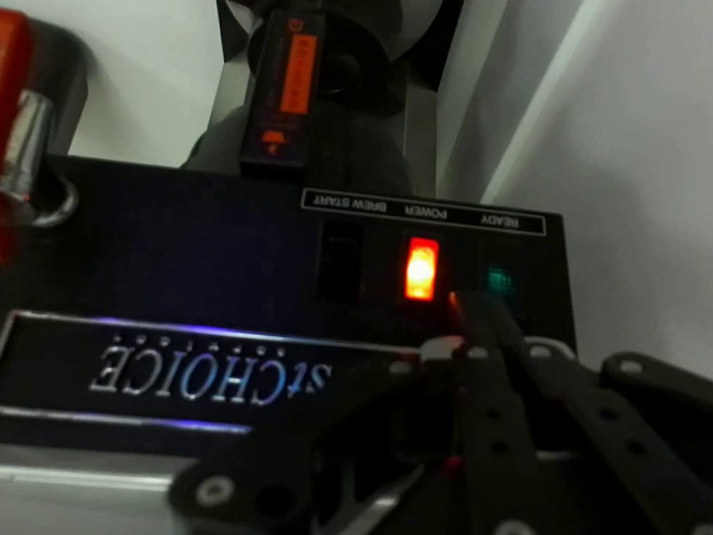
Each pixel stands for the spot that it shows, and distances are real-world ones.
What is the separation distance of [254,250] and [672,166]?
0.642ft

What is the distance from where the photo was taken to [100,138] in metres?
0.76

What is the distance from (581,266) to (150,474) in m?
0.27

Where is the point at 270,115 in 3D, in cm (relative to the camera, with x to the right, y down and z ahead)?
(-3.3, -5.8, 21.2)

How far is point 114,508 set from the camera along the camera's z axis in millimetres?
159

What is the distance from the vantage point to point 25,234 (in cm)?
18.5

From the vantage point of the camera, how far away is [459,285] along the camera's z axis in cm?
19.3

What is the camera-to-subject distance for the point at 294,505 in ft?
0.28

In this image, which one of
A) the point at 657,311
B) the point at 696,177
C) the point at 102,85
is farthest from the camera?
the point at 102,85

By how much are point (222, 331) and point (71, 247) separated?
0.192ft

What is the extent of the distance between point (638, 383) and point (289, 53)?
180mm

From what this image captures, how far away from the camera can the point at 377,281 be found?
19.0 centimetres

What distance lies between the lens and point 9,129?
0.496ft

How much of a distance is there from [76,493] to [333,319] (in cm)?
8.8

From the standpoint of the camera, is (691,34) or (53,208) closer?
(53,208)

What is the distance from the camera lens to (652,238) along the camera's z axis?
0.867 feet

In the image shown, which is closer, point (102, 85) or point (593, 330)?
point (593, 330)

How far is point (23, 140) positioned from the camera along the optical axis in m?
0.16

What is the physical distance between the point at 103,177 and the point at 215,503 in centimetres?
15.0

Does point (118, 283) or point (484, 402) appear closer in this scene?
point (484, 402)

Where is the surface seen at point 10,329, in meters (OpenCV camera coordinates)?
(-0.104, 0.019, 0.170)

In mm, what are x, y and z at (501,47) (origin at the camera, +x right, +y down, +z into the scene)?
(138, -209, 522)

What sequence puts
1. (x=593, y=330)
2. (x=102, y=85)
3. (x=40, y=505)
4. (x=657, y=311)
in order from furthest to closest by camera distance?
1. (x=102, y=85)
2. (x=593, y=330)
3. (x=657, y=311)
4. (x=40, y=505)
